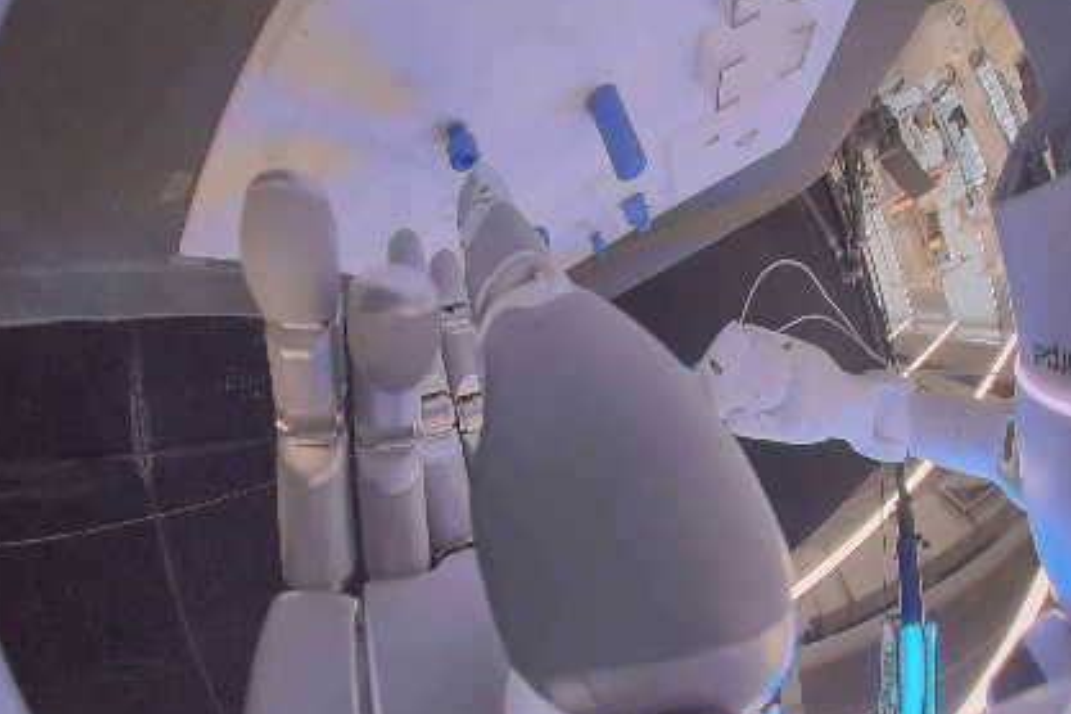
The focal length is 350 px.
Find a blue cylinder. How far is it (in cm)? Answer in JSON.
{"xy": [612, 121], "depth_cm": 15.6}
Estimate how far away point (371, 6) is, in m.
0.088
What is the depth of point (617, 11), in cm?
12.7
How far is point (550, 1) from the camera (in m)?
0.113
